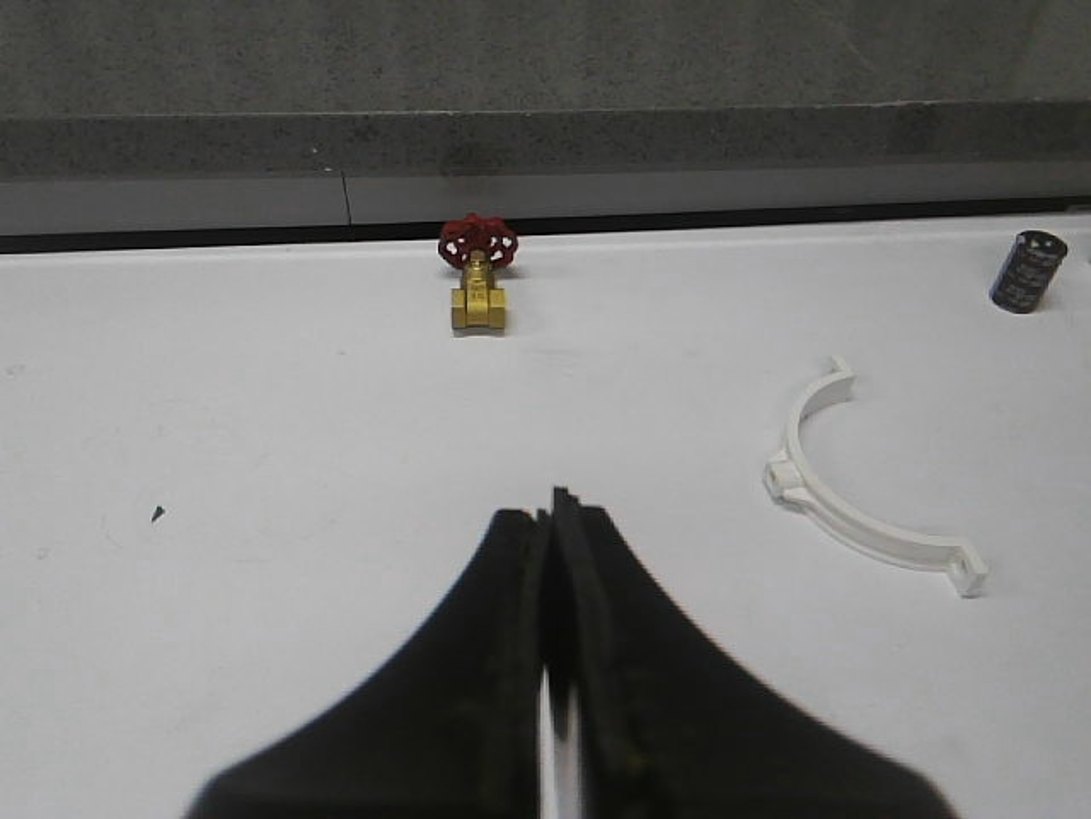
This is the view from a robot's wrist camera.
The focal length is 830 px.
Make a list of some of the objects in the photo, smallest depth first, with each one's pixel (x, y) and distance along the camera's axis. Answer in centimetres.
white curved plastic part: [790, 478], 42.6 cm
black cylinder: [1021, 282], 52.3 cm
brass valve with red handle: [476, 246], 54.2 cm

